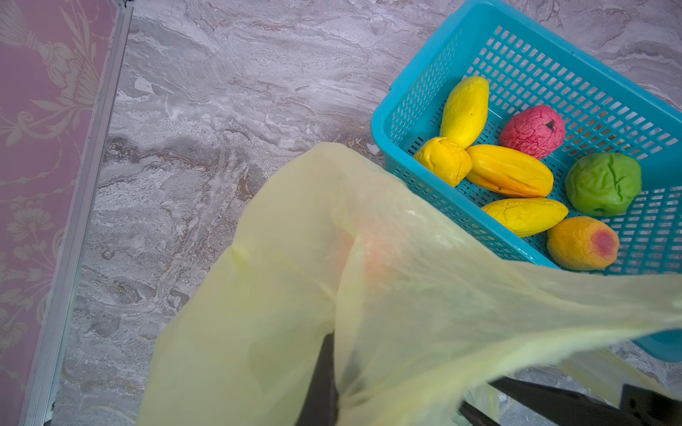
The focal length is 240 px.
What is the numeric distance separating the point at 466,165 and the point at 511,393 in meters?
0.22

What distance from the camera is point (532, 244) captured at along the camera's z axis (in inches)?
13.23

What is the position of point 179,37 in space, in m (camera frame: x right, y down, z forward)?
(-0.259, -0.260, 0.388)

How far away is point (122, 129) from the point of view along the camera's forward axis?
1.115 ft

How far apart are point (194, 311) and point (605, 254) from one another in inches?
19.06

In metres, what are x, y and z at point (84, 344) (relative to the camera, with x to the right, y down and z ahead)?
(-0.288, 0.143, 0.270)

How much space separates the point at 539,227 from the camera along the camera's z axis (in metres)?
0.30

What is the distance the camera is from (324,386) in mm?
66

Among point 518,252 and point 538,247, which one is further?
point 538,247

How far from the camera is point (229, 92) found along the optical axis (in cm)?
36.7

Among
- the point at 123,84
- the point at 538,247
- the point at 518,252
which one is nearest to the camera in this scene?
the point at 518,252

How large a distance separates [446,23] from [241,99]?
295 mm

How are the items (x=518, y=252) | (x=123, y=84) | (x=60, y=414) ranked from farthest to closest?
(x=123, y=84)
(x=60, y=414)
(x=518, y=252)

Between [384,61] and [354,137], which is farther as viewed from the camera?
[384,61]

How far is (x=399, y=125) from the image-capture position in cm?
30.9

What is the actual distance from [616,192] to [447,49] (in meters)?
0.27

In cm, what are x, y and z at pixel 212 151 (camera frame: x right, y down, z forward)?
(-18.0, -7.6, 34.0)

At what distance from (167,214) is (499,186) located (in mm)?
445

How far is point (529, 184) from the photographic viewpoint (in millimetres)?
312

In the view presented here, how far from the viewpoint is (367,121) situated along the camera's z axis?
370 mm

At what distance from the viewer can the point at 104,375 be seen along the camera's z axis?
0.26 metres

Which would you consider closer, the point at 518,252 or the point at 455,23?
the point at 518,252

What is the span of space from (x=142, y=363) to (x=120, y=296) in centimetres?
7.8
